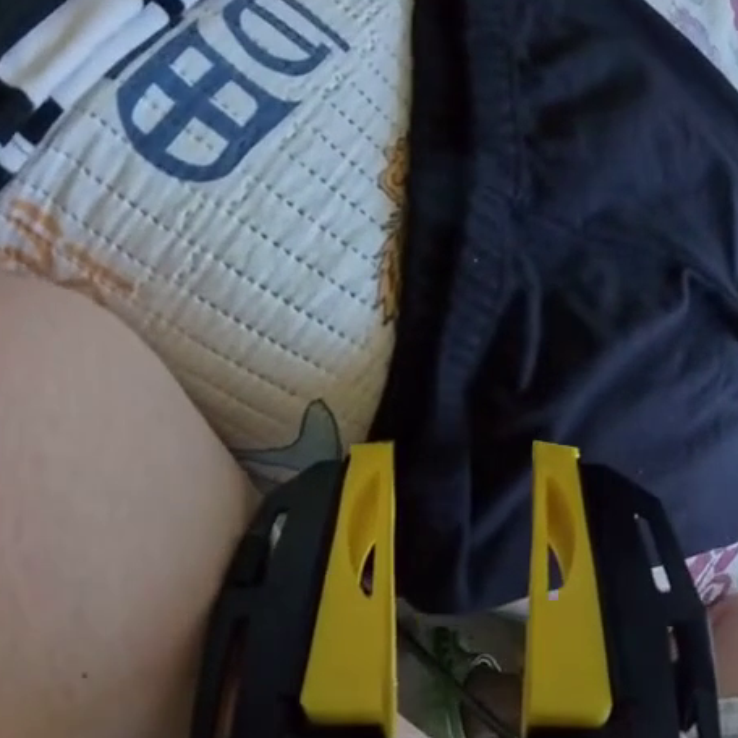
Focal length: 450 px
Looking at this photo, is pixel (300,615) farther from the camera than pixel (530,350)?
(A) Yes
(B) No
(B)
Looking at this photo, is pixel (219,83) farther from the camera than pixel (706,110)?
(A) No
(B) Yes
(A)
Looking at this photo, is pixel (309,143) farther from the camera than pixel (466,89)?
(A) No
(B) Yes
(A)
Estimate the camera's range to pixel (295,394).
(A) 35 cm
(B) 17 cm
(B)
